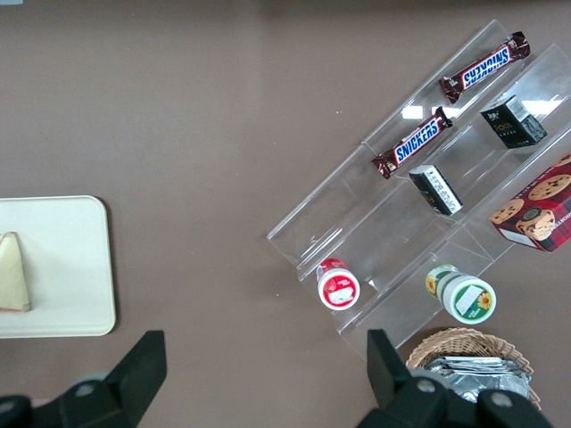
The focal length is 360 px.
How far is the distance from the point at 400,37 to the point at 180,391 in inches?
28.83

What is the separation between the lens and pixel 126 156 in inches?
24.19

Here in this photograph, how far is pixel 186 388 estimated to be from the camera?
2.153 feet

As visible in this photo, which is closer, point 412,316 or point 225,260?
point 412,316

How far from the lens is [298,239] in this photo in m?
0.624

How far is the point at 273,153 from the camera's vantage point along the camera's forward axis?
0.610 m

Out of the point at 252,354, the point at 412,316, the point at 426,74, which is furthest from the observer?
the point at 252,354

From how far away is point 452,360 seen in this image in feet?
1.956

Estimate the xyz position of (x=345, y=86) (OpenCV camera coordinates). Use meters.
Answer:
(0.092, -0.210, 0.598)

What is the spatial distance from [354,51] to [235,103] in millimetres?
216

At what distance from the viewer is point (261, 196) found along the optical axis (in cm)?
61.8

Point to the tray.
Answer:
(62,268)

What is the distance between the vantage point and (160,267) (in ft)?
2.080

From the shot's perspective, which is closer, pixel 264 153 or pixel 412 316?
pixel 412 316

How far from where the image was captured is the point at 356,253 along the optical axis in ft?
2.030

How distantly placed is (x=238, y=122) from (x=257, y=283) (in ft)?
0.929

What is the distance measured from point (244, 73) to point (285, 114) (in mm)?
97

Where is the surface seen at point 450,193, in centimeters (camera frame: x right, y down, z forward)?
(20.5, -2.2, 45.7)
